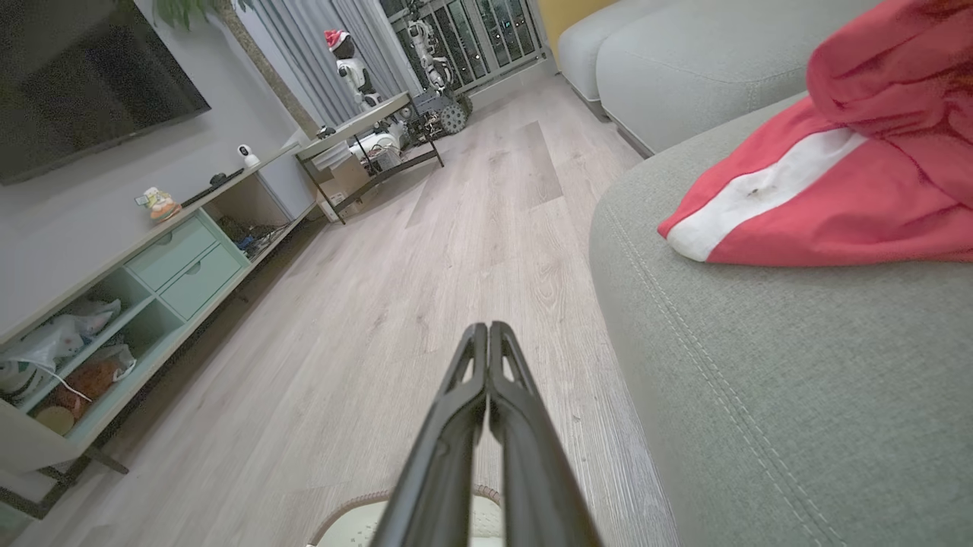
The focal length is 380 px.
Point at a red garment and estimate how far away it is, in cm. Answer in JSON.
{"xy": [842, 187], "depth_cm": 21.7}
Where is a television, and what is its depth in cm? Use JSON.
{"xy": [96, 86], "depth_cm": 164.3}
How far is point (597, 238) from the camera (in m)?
0.446
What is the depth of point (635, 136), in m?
1.185
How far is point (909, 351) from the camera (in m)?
0.184
